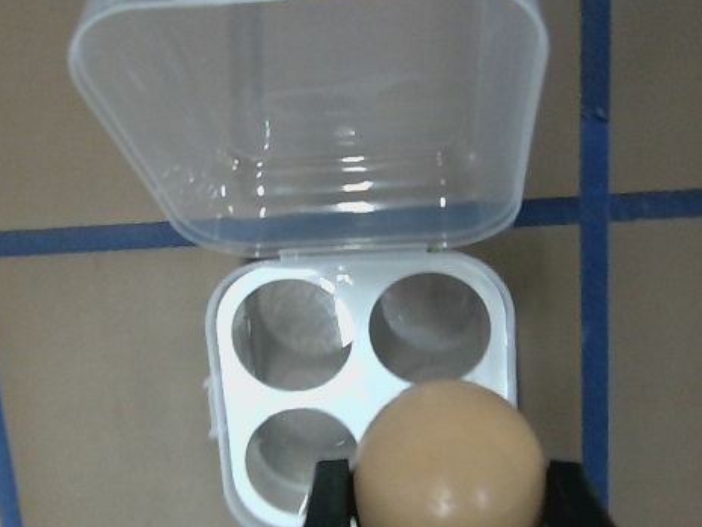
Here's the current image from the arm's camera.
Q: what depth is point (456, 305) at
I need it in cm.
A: 26 cm
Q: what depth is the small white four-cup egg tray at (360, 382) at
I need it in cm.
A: 25 cm
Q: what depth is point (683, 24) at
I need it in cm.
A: 25 cm
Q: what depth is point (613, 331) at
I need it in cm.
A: 27 cm
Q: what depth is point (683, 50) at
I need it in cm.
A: 25 cm
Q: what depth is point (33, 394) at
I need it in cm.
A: 30 cm
